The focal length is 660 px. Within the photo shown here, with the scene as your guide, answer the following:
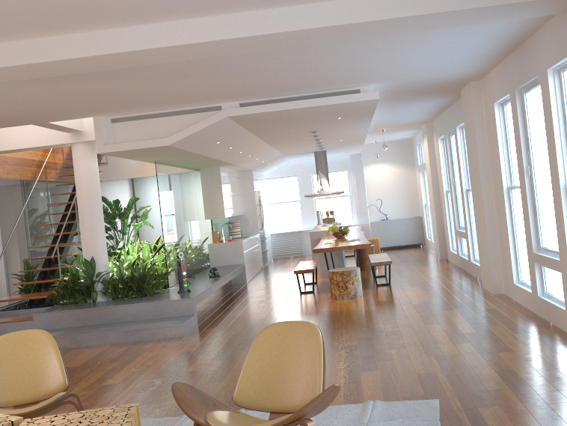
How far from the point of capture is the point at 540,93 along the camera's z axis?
242 inches

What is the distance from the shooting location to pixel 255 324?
8153 millimetres

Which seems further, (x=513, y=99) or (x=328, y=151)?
(x=328, y=151)

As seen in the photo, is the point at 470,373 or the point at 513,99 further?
the point at 513,99

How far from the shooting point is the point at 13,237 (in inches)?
517

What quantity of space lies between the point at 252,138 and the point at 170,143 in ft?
8.68

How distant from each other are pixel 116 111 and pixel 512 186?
466 cm

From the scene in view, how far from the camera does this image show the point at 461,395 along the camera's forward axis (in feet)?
14.8

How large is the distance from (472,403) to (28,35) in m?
3.93

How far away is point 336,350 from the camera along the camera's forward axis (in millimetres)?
6270

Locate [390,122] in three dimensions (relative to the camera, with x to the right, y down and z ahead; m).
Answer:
(1.98, -1.67, 12.16)

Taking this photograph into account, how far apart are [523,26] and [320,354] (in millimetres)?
3527

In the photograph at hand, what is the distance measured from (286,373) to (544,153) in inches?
149

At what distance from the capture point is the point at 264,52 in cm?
552

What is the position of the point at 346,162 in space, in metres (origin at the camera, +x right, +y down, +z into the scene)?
(1.68, -1.34, 17.59)

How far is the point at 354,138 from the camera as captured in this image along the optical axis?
12575 millimetres

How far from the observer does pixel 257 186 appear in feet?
51.9

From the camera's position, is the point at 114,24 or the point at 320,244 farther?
the point at 320,244

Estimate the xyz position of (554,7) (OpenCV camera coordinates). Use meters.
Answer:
(1.96, -1.48, 4.71)

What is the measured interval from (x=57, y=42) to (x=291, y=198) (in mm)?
13278

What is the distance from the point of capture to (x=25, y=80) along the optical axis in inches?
223

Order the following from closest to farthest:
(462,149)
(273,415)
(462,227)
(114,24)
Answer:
(273,415) < (114,24) < (462,149) < (462,227)

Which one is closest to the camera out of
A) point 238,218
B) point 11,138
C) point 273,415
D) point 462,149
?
point 273,415
